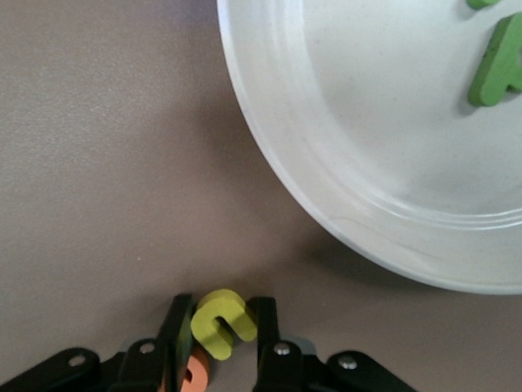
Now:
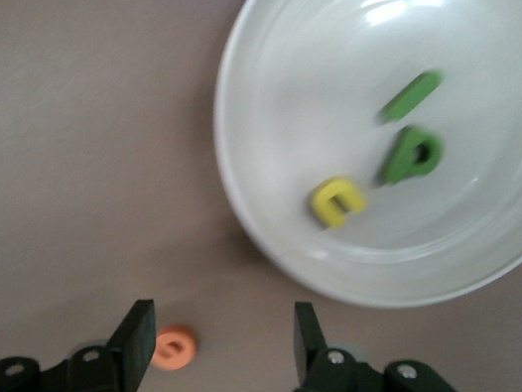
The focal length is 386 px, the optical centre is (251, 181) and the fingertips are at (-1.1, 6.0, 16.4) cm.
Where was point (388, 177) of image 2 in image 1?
[483, 96]
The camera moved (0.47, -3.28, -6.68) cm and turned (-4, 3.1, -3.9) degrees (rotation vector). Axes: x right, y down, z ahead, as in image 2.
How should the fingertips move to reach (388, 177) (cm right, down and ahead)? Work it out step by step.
Same point in image 1: (483, 96)
Lens distortion: small
Without the rotation = (483, 96) rotated by (4, -3.1, 3.9) degrees = (465, 86)
Parallax in y = 86 - 177 = -91 px
Pixels from centre = 86 - 181 = -95 px
Depth = (focal length * move down - pixels from centre * move ahead) / parallax = (386 * (-3.28) - (-95) * (-6.68)) / (-91) = (-1266.08 - 634.6) / (-91) = -1900.68 / (-91) = 20.9 cm
Right of the camera = (x - centre x) * depth / focal length = (388 - 251) * 20.9 / 386 = 7.4 cm
Down from the camera = (y - centre y) * depth / focal length = (177 - 181) * 20.9 / 386 = -0.2 cm
From the fingertips = (right, down, depth) - fingertips = (7.4, -0.2, 20.9) - (-1.1, 6.0, 16.4) = (8.5, -6.2, 4.5) cm
Between the fingers? no
